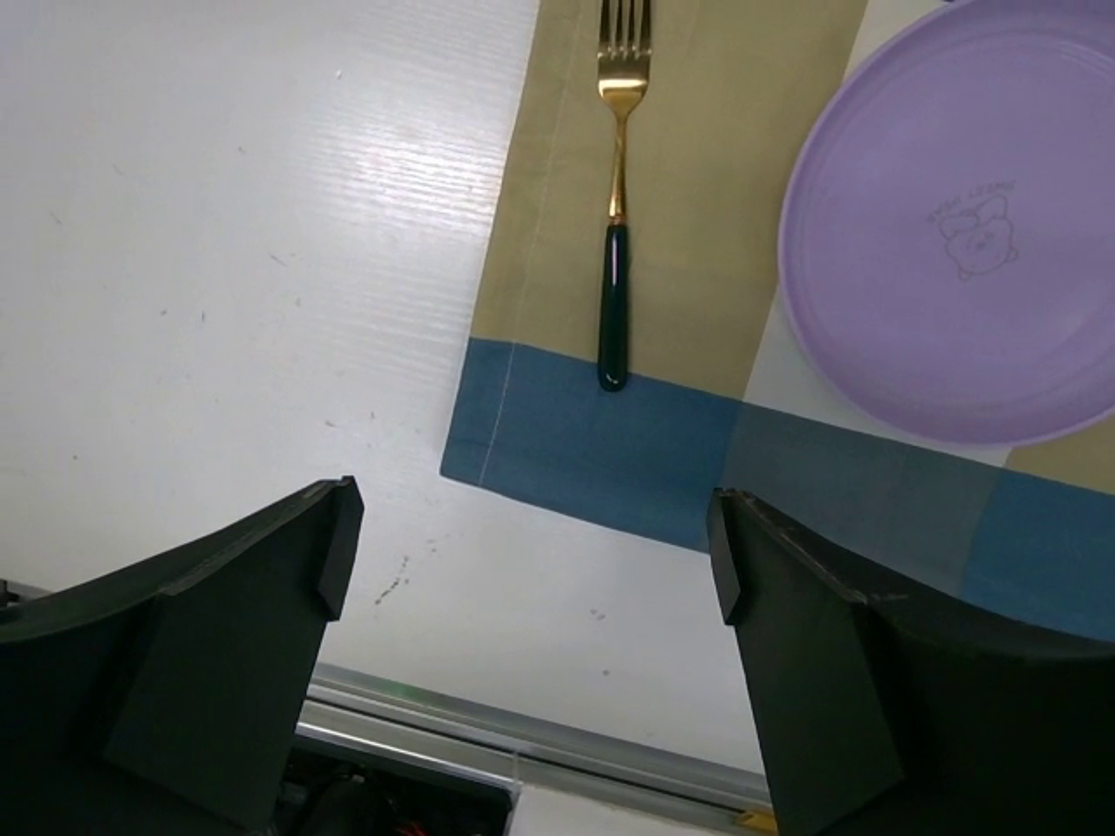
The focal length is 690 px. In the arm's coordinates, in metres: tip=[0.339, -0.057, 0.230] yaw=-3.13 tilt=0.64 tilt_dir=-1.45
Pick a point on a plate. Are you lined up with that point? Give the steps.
Plate: at (946, 235)
Where the gripper would land if it went straight down: (582, 356)
Gap right in the image: about 0.173 m
Gap up in the image: about 0.062 m
Image right, in the arm's axes = (cos(yaw), sin(yaw)) = (cos(-3.13), sin(-3.13)) = (-1.000, -0.012)
Image up, in the arm's axes = (-sin(yaw), cos(yaw)) = (0.012, -1.000)
Move = gap right * image right + gap up * image up = 0.173 * (-1.000, -0.012) + 0.062 * (0.012, -1.000) = (-0.172, -0.064) m
New position = tip + move = (0.339, -0.057) + (-0.172, -0.064) = (0.167, -0.121) m
Length of the move = sqrt((-0.172)^2 + (-0.064)^2) = 0.184 m
Lined up (within 0.02 m)? 0.184 >= 0.02, so no
